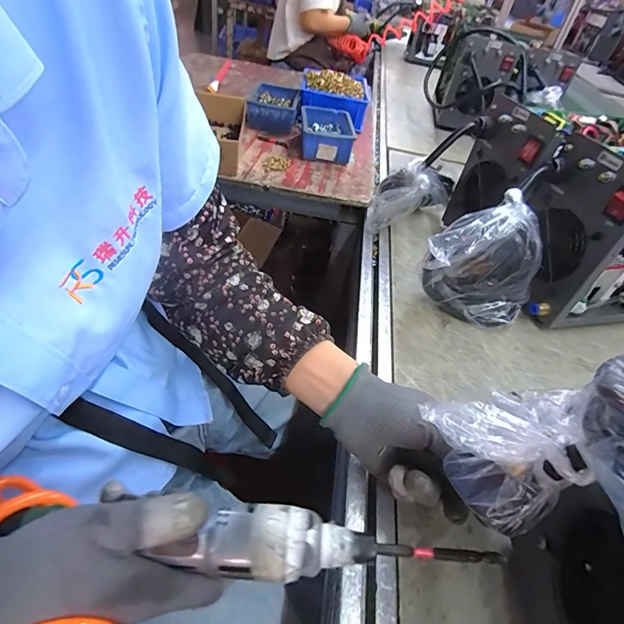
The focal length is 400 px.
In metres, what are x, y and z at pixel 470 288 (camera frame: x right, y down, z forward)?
(0.195, -0.028, 0.488)

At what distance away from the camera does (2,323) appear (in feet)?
0.650

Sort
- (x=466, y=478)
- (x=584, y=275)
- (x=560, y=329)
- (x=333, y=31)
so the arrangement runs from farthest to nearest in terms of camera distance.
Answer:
(x=333, y=31)
(x=560, y=329)
(x=584, y=275)
(x=466, y=478)

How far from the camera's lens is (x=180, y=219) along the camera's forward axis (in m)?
0.325

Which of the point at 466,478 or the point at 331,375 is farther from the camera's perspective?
the point at 331,375

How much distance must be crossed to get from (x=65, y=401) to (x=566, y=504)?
12.85 inches

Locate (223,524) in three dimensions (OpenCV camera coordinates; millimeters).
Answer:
(-53, 128, 240)

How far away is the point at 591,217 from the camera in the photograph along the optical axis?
17.33 inches

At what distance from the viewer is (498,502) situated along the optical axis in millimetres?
214

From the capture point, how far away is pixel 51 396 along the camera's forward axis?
0.231 m

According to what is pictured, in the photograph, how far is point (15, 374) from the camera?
205 mm

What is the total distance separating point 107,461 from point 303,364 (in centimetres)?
19.2

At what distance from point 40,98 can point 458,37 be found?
4.148 feet

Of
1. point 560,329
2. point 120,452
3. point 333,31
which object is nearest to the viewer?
point 120,452

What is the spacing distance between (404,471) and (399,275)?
0.316 metres

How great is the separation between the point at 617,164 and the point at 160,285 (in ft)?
1.571

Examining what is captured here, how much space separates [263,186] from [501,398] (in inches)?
20.65

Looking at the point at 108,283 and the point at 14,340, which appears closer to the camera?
the point at 14,340

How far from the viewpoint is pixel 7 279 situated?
201 millimetres

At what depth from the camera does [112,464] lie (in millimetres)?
346

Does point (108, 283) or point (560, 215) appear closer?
point (108, 283)

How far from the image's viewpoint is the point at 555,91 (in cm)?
92.3

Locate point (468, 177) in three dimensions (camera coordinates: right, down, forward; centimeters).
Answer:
(23.3, -20.1, 59.5)
